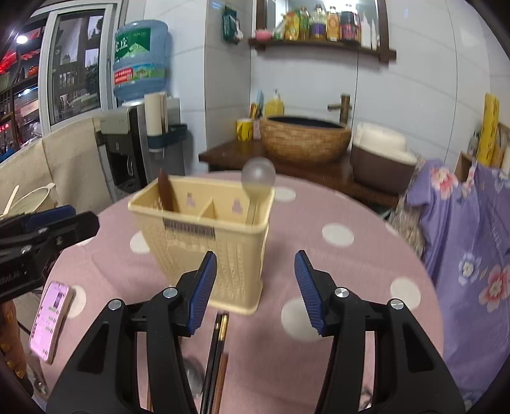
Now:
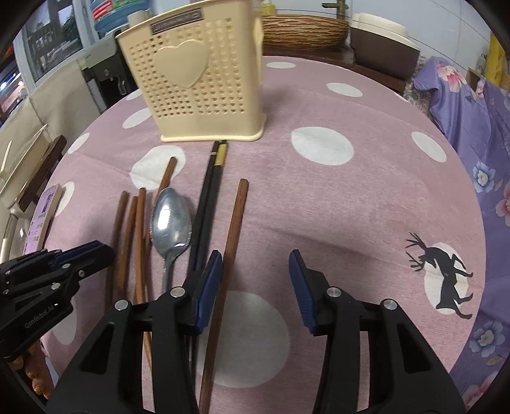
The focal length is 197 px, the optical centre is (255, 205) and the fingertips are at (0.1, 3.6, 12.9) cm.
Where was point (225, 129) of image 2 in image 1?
[227, 300]
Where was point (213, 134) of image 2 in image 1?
[216, 301]
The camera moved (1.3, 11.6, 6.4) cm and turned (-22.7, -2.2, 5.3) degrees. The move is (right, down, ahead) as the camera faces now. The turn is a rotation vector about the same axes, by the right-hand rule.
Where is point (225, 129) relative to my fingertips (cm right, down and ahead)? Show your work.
Match in image 1: (227, 300)
Lens distortion: too large to triangulate
Estimated depth ≈ 20.2 cm
Right of the camera ≈ -3.3 cm
Down from the camera ≈ -8.4 cm
Offset = (right, down, depth) − fingertips = (-3.3, -8.4, 20.2) − (0.1, 3.6, 12.9) = (-3.4, -12.0, 7.3) cm
Between the fingers? no
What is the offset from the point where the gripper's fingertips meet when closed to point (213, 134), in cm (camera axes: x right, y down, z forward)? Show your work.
Match in image 1: (216, 301)
Lens distortion: too large to triangulate
Estimated depth ≈ 21.0 cm
Right of the camera ≈ -4.9 cm
Down from the camera ≈ -8.2 cm
Offset = (right, down, depth) − fingertips = (-4.9, -8.2, 21.0) − (0.1, 3.6, 12.9) = (-5.0, -11.8, 8.1) cm
Between the fingers? no
